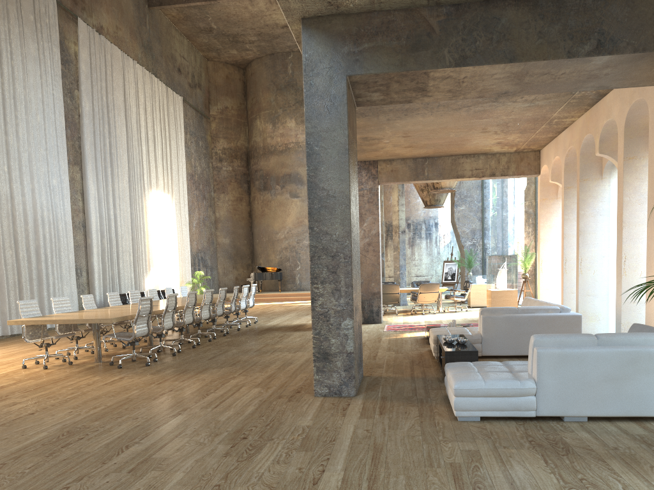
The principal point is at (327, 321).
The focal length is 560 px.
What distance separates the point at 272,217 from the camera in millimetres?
27354

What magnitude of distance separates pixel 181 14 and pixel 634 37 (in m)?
21.2

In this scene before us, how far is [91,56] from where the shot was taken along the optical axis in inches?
649

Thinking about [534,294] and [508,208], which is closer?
[534,294]

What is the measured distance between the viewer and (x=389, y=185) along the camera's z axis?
1041 inches

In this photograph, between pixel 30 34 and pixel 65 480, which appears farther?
pixel 30 34

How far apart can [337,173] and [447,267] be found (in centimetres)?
1744

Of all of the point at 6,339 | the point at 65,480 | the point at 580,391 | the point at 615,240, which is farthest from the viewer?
the point at 615,240

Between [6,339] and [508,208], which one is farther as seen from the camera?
[508,208]

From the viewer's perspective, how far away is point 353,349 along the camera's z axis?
586cm

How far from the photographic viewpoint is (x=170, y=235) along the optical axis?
2198 cm

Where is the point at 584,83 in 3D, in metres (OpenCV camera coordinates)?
(2.78, -2.58, 6.08)

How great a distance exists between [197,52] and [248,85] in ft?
9.80

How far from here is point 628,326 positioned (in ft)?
26.8

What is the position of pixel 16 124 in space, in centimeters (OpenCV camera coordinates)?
(-733, -465, 1324)

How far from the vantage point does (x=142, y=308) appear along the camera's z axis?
830cm

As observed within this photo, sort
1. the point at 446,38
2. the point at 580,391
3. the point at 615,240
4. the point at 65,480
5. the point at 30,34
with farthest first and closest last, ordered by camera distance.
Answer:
the point at 615,240
the point at 30,34
the point at 446,38
the point at 580,391
the point at 65,480

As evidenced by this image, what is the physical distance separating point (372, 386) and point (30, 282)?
10705 millimetres

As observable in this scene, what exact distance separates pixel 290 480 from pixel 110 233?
617 inches

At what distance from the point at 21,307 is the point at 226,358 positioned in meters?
3.13

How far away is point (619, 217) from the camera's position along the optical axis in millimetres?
8159

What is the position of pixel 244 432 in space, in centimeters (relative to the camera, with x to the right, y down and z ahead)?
(-69, 94, 472)

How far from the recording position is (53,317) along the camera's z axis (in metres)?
8.36
